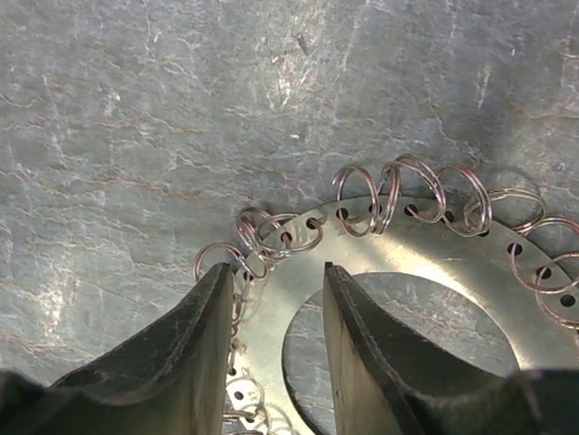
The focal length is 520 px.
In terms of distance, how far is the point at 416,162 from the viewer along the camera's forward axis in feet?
0.538

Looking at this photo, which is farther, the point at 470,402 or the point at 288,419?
the point at 288,419

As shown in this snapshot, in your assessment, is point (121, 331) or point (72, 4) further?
point (121, 331)

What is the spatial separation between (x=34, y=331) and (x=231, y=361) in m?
0.104

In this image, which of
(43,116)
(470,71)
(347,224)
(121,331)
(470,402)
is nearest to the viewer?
(470,402)

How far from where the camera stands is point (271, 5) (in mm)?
166

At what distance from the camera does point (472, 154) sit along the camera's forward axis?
16.1 cm

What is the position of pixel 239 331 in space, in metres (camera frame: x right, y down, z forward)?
(-0.020, 0.045, 0.207)

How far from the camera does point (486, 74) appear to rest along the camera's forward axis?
0.153m

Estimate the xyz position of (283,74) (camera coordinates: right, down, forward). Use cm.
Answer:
(-0.2, -4.7, 17.2)

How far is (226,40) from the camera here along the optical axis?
174 mm

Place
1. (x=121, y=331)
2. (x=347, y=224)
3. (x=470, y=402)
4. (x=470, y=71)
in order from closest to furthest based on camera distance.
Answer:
(x=470, y=402)
(x=470, y=71)
(x=347, y=224)
(x=121, y=331)

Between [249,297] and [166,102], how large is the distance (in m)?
0.078

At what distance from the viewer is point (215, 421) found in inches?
4.12

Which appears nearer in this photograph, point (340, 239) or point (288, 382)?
point (340, 239)

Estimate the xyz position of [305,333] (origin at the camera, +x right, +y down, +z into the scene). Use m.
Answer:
(0.006, 0.044, 0.200)

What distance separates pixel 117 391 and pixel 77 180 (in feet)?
0.539

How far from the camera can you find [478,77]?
15.4cm

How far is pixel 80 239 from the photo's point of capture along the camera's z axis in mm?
221

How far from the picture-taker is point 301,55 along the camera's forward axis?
168 millimetres

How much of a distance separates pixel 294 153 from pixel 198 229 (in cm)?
5.0

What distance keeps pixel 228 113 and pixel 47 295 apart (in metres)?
0.128

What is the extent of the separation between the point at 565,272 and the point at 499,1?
0.273ft
